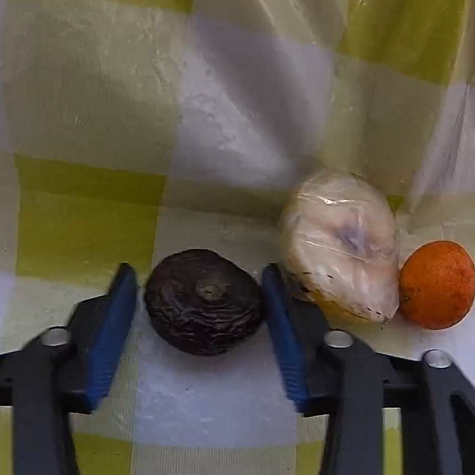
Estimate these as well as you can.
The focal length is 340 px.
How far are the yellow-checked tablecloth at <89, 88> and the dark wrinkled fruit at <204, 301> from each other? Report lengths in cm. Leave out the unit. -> 7.4
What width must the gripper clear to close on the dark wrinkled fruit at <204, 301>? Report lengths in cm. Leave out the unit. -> 3.8
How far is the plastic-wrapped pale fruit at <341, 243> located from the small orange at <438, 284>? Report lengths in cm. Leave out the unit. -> 4.6
